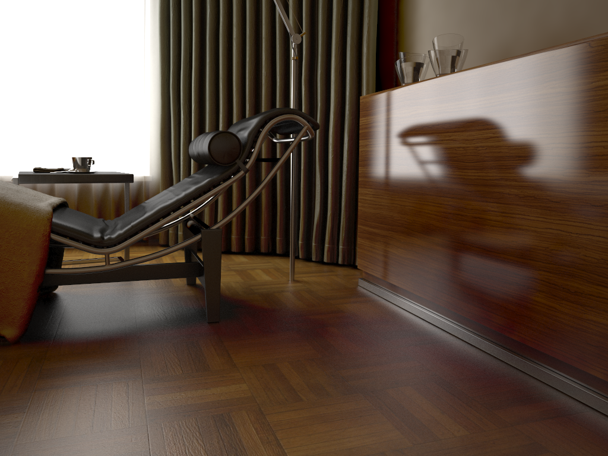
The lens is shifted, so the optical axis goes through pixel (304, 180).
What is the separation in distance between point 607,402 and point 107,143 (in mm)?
3155

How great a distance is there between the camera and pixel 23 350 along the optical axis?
5.27ft

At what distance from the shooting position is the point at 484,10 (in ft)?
7.53

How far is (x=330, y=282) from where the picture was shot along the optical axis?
256 centimetres

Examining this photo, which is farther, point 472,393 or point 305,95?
point 305,95

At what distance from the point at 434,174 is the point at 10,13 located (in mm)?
2881

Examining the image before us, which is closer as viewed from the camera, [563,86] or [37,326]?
[563,86]

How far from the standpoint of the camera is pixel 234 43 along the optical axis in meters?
3.25

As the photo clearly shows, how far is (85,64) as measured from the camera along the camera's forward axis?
345 cm

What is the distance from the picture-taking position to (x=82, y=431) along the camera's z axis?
1.13 m

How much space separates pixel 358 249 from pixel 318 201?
60 cm

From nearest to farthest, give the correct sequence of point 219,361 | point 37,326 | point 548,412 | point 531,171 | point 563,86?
1. point 548,412
2. point 563,86
3. point 531,171
4. point 219,361
5. point 37,326

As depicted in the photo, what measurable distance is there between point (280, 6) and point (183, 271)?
1.31m

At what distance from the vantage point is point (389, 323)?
1917mm

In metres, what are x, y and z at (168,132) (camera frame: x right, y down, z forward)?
(-0.91, -0.33, 3.53)

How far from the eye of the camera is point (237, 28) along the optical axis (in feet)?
10.6

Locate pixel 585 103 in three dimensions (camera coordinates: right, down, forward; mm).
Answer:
(684, -188, 1275)

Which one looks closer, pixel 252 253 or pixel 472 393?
pixel 472 393

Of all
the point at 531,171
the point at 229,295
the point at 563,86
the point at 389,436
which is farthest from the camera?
the point at 229,295

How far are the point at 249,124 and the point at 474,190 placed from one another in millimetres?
880

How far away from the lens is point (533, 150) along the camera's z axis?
1.43 meters

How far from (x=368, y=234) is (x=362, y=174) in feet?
0.93

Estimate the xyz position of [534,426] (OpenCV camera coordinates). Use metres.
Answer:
(0.52, 0.55, 1.18)
